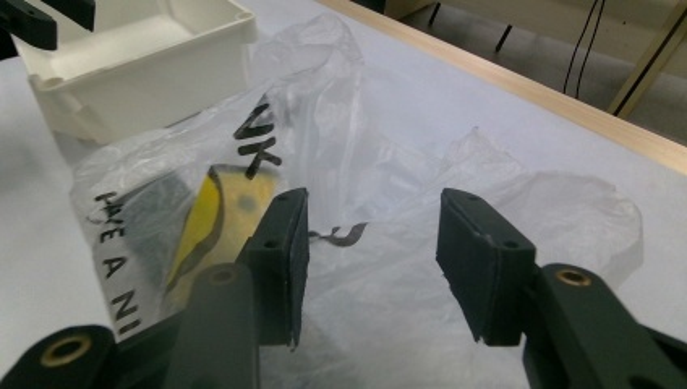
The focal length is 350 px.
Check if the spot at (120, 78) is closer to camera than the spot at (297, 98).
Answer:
no
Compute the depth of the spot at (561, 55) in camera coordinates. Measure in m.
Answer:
roughly 1.564 metres
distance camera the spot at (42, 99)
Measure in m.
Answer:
roughly 0.280 metres
